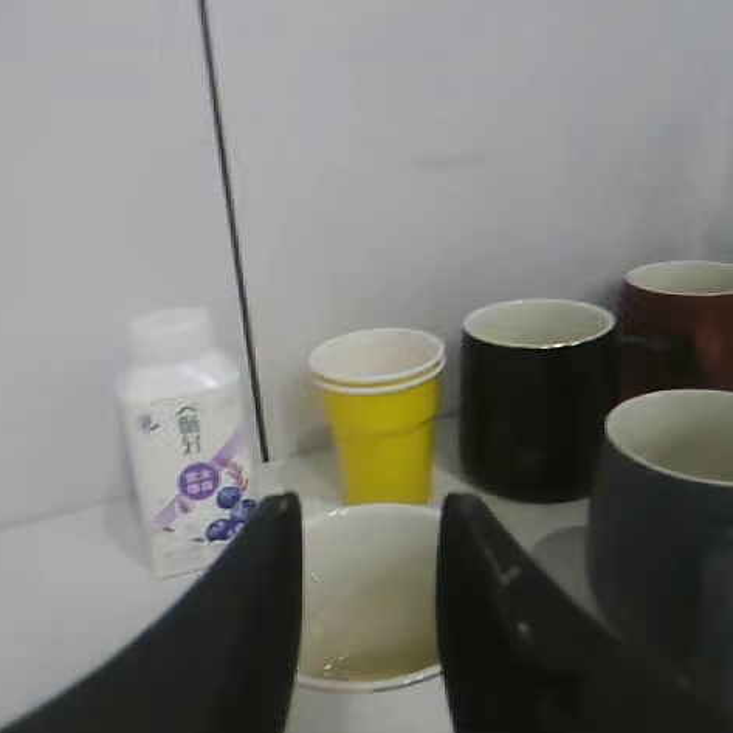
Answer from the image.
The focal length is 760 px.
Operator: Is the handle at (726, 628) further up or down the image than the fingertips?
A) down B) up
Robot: A
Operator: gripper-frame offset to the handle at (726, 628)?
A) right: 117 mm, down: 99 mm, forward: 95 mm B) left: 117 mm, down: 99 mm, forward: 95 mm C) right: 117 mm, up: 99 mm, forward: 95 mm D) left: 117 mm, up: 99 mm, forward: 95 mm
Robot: A
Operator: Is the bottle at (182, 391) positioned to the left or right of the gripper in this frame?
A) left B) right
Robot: A
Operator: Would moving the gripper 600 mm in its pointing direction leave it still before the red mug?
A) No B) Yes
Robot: A
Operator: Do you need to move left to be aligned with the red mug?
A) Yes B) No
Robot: B
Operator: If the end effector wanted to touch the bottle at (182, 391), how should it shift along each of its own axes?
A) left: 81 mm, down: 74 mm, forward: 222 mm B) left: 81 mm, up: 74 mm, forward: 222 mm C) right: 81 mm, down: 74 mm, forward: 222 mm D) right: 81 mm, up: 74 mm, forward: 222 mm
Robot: A
